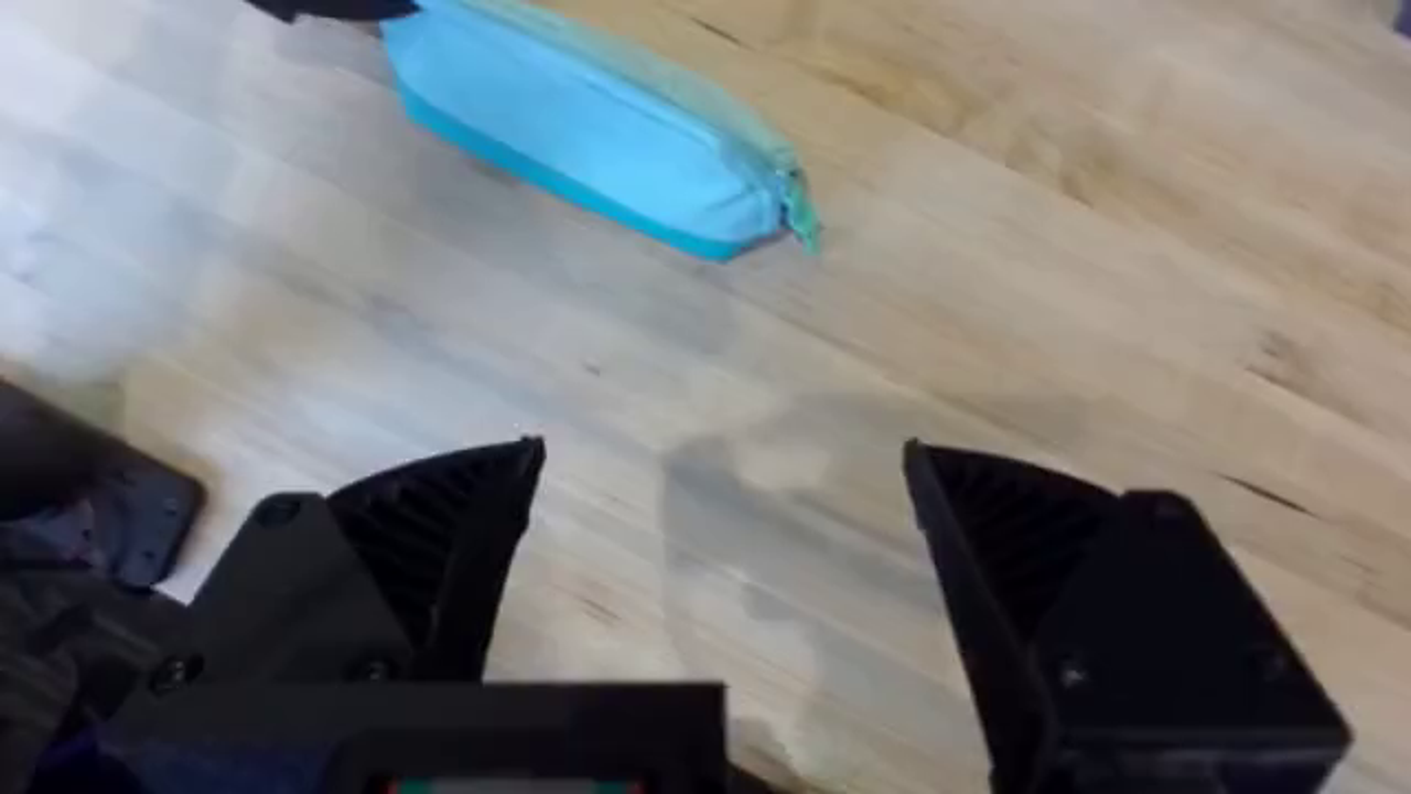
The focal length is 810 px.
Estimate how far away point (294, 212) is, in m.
0.48
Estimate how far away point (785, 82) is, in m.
0.47
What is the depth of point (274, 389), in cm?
48.6
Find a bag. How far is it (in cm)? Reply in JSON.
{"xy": [552, 98], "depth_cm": 39.8}
